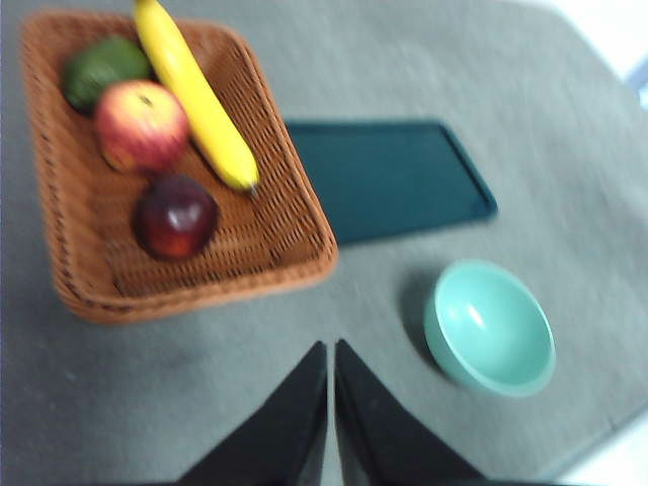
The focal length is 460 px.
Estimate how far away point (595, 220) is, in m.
0.65
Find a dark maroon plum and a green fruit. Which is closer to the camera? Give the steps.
Dark maroon plum: at (175, 216), depth: about 32.7 cm
Green fruit: at (104, 70), depth: about 37.9 cm
Depths: 32.7 < 37.9
Closer: dark maroon plum
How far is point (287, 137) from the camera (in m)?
0.42
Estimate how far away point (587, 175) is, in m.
0.71
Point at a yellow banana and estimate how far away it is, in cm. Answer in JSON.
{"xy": [193, 94], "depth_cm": 40.7}
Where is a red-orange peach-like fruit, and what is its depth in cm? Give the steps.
Location: (143, 123)
Edges: (139, 80), (143, 169)
Apparent size = sqrt((143 - 139)^2 + (169 - 80)^2) = 89 px
Physical size: about 7.0 cm
Distance from the camera = focal length * physical size / apparent size = 460 * 7.0 / 89 = 36.2 cm
